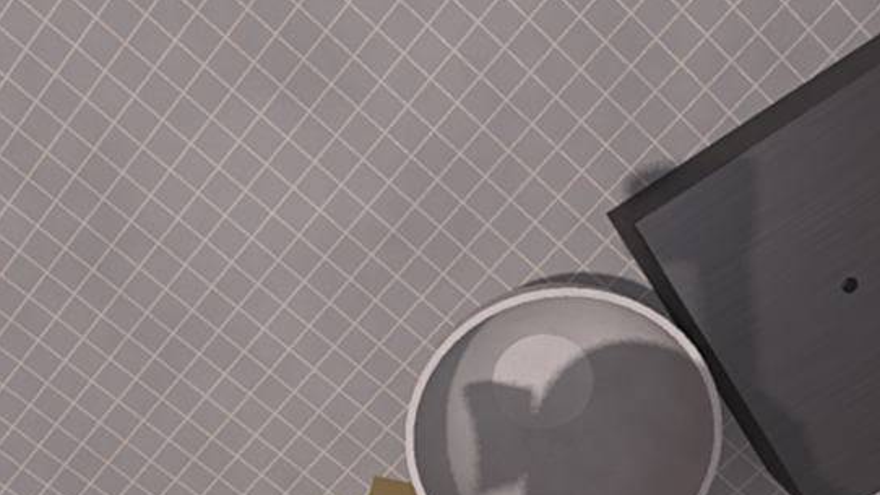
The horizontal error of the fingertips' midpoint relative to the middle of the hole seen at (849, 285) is 11cm.
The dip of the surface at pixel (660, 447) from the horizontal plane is 64 deg.
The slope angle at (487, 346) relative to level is 44 deg.
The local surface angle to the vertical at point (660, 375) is 30 deg.
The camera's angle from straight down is 9 deg.
